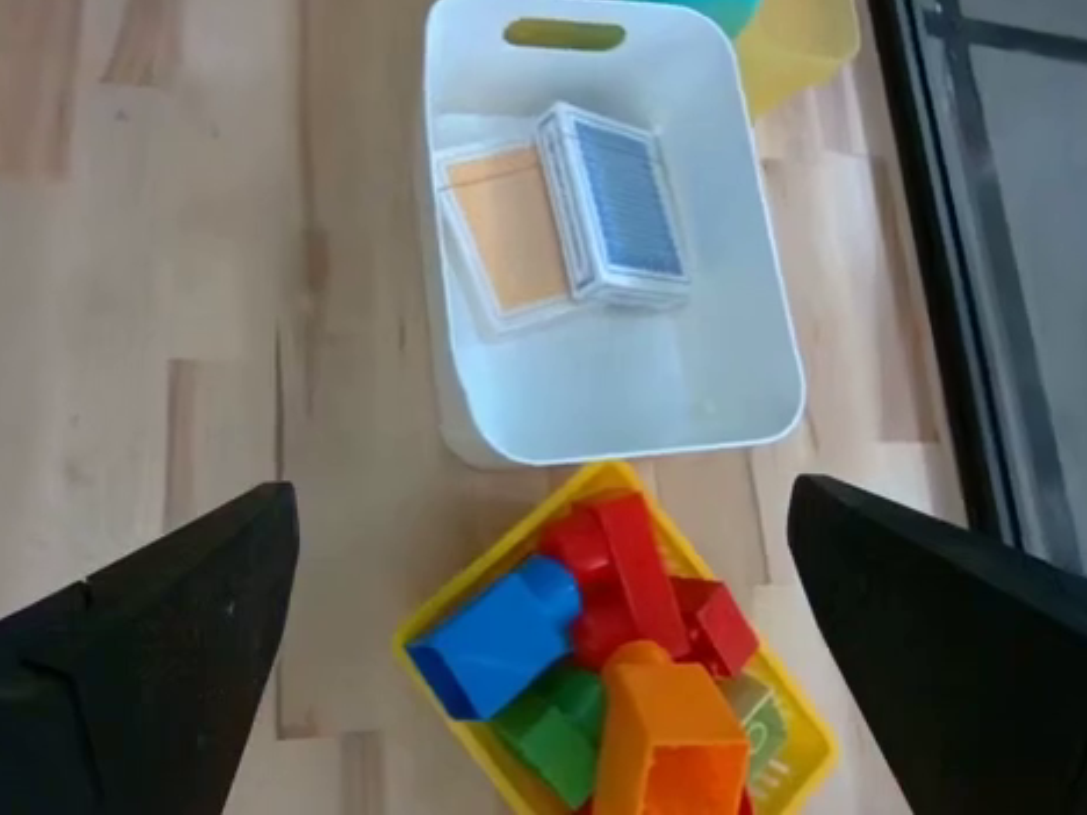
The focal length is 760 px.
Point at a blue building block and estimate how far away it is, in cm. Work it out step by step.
Location: (491, 648)
Opposite edges: (435, 692), (575, 588)
Size in the image = sqrt((575 - 435)^2 + (692 - 588)^2) = 174 px
True size ≈ 5.9 cm
Depth = focal length * true size / size in the image = 760 * 5.9 / 174 = 25.8 cm
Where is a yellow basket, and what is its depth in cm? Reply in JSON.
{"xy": [802, 765], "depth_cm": 29.6}
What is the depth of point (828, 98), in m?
0.449
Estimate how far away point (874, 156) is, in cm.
44.9
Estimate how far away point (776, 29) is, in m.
0.370
